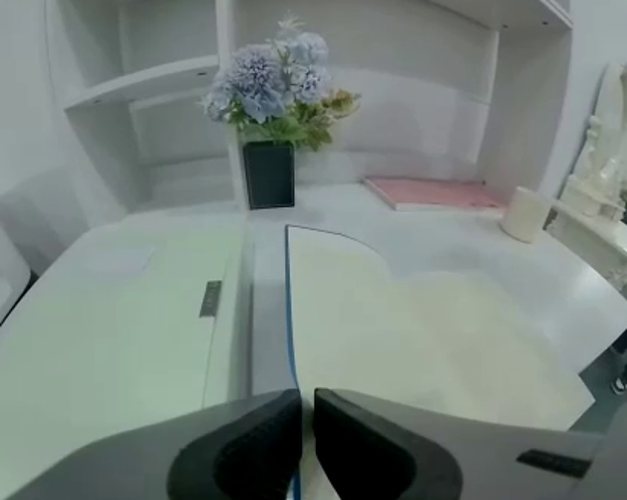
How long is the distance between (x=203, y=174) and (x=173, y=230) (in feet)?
1.171

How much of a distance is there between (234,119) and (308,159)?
1.048 ft

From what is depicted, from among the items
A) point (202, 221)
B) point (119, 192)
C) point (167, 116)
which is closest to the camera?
point (202, 221)

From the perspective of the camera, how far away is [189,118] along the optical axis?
0.469 metres

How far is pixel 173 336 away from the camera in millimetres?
122

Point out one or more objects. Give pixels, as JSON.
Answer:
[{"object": "thin blue-edged sheet", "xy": [296, 314]}]

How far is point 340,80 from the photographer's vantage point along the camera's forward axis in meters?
0.495

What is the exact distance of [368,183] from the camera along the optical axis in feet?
1.926

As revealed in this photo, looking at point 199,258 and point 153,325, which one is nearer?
point 153,325

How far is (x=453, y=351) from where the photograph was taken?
6.74 inches

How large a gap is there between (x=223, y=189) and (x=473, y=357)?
560 millimetres

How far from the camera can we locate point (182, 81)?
0.422 m

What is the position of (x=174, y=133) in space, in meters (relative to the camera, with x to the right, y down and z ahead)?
(-0.323, -0.283, 0.476)

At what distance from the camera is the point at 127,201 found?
41.4cm

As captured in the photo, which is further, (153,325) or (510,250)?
(510,250)

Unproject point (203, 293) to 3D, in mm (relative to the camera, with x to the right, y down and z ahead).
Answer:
(-79, 30, 155)

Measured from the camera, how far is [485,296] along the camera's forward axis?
238mm

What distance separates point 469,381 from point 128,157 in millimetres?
676
